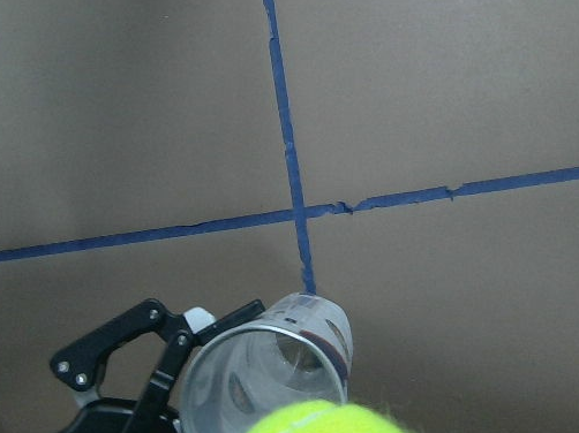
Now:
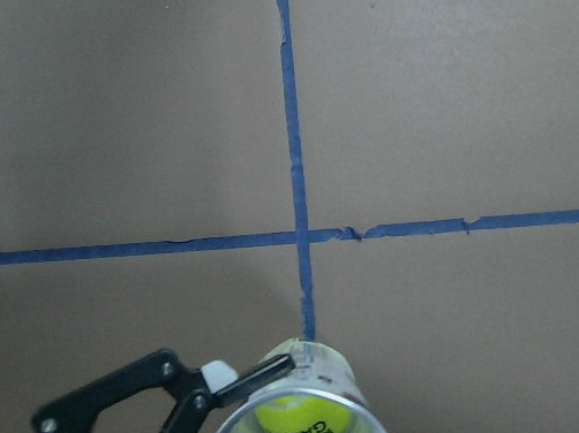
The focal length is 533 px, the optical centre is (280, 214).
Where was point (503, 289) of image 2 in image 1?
[487, 250]
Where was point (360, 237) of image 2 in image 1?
[352, 210]
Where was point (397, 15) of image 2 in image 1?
[375, 2]
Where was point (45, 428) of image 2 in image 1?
[60, 369]
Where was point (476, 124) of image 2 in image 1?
[455, 98]
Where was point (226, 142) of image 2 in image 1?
[226, 133]
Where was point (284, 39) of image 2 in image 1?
[272, 35]
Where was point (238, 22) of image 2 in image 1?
[230, 24]
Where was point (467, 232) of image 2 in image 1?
[451, 198]
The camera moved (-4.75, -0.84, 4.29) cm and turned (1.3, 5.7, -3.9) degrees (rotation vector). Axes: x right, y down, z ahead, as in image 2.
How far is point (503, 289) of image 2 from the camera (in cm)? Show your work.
In image 1: (487, 250)
Lens distortion: small
Without the rotation = (487, 250) rotated by (-1.3, -5.7, 3.9) degrees = (425, 273)
Shift in x = 425 − 503 = -78 px
Pixels from centre = 425 − 280 = 145 px
Depth = (focal length × move right − pixels from centre × move ahead) ÷ shift = (533 × (-4.75) − 145 × 4.29) ÷ (-78) = (-2531.75 − 622.05) ÷ (-78) = -3153.8 ÷ (-78) = 40.4 cm
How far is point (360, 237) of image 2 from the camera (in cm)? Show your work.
In image 1: (352, 210)
Lens distortion: small
Without the rotation = (352, 210) rotated by (-1.3, -5.7, 3.9) degrees = (298, 225)
Shift in x = 298 − 360 = -62 px
Pixels from centre = 298 − 280 = 18 px
Depth = (focal length × move right − pixels from centre × move ahead) ÷ shift = (533 × (-4.75) − 18 × 4.29) ÷ (-62) = (-2531.75 − 77.22) ÷ (-62) = -2608.97 ÷ (-62) = 42.1 cm
